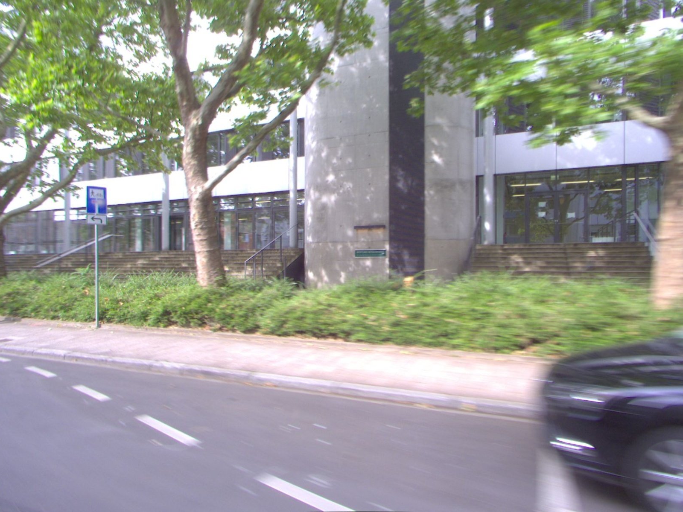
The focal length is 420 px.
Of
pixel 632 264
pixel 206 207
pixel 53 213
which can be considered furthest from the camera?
pixel 53 213

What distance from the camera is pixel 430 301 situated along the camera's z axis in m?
7.89

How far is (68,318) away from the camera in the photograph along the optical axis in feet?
35.7

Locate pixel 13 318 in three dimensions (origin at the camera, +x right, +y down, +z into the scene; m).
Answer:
(-8.78, 1.63, 11.56)

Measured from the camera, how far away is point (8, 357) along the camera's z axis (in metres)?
7.59

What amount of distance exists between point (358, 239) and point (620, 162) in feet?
36.6

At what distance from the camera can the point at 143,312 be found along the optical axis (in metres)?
9.80

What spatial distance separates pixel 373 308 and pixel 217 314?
3.27 meters

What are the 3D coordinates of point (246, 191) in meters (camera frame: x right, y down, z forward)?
(-5.40, -3.54, 24.36)

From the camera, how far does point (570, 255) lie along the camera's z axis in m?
13.3

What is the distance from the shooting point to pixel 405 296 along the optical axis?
884 cm

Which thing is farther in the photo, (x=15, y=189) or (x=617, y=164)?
(x=617, y=164)

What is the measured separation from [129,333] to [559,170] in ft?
56.2

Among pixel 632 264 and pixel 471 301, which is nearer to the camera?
pixel 471 301

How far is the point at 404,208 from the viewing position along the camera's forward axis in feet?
50.8

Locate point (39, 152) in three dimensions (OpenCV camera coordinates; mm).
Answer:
(-10086, -3313, 14507)

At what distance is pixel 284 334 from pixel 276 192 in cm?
1645

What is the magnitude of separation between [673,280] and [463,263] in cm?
904

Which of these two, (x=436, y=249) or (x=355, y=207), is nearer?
(x=436, y=249)

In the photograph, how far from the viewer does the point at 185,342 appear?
27.2 feet

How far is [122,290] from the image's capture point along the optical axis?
1137cm

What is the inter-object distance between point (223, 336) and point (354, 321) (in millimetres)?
2879

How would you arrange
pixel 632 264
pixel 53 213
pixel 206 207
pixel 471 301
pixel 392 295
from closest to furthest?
pixel 471 301, pixel 392 295, pixel 206 207, pixel 632 264, pixel 53 213
